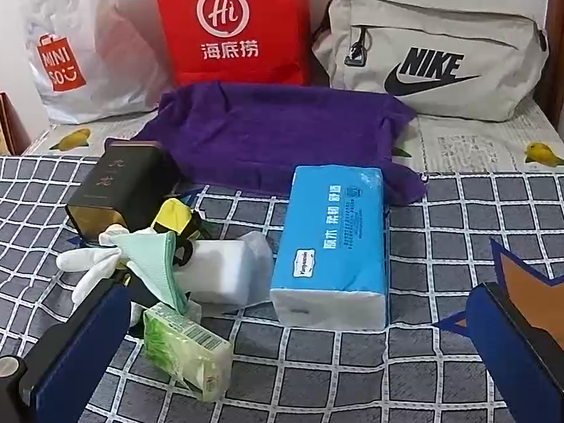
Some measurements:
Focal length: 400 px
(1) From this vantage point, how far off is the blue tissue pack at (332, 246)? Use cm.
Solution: 30.9
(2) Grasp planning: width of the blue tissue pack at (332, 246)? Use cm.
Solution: 8.7
